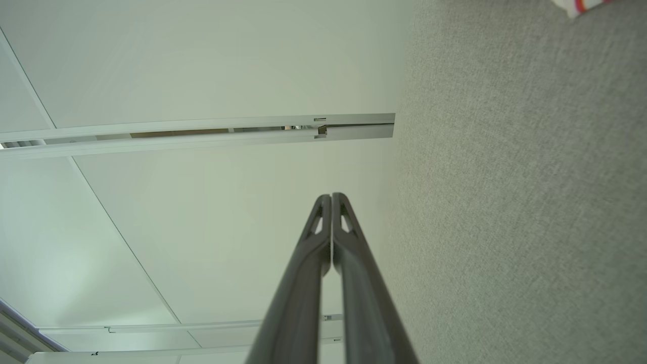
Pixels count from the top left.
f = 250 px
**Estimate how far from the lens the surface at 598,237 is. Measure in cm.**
11.1

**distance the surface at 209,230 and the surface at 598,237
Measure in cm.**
96.1

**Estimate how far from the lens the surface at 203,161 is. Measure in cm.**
73.9

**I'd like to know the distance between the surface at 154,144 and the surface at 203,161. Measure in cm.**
13.5

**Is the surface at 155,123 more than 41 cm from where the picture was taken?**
Yes.

